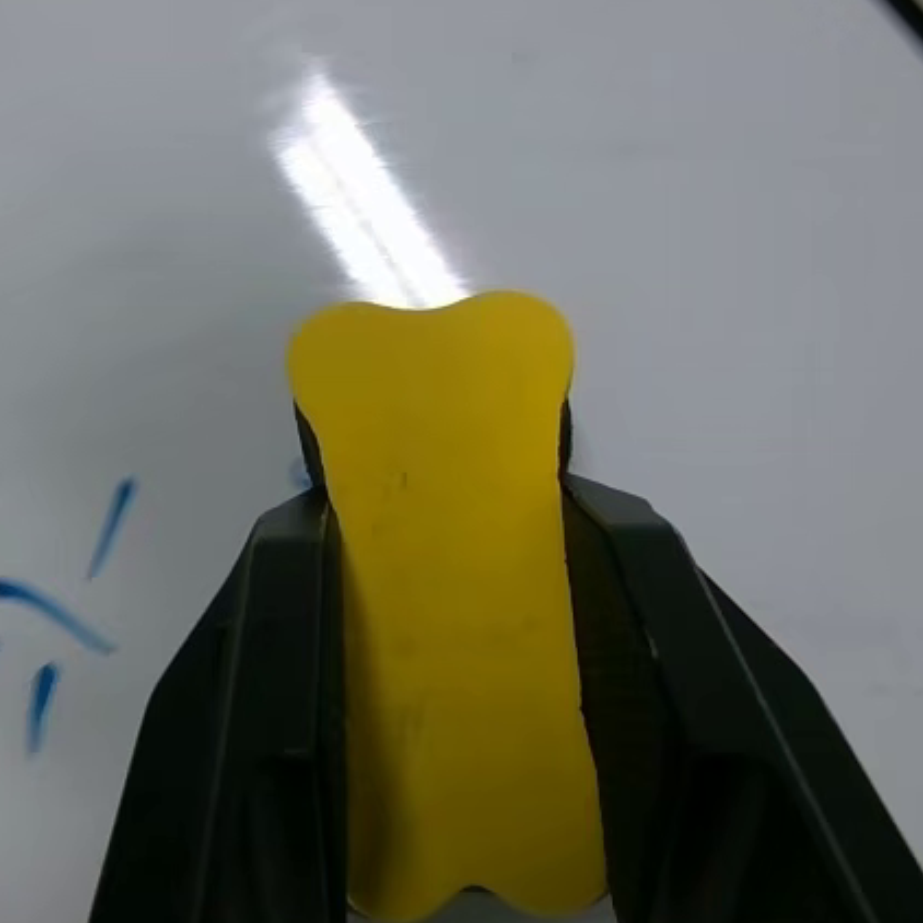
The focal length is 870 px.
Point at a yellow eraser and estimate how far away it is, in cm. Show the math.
Location: (431, 405)
Endpoints: (427, 311), (463, 887)
Apparent size = √((463 - 427)² + (887 - 311)²) = 577 px
True size ≈ 6.1 cm
Depth = focal length × true size / apparent size = 870 × 6.1 / 577 = 9.2 cm
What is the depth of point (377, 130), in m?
0.138
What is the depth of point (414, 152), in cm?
13.7
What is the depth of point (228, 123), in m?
0.141
